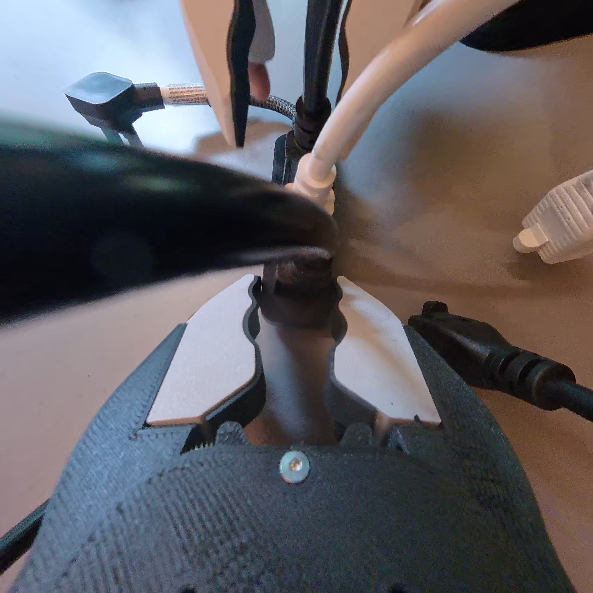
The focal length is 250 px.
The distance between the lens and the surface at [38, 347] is 6.5 inches.
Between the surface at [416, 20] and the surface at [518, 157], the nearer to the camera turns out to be the surface at [416, 20].
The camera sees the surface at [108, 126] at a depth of 6.5 inches.
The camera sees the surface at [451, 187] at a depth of 6.7 inches.
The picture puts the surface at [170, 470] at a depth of 1.9 inches.
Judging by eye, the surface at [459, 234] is 6.3 inches from the camera.
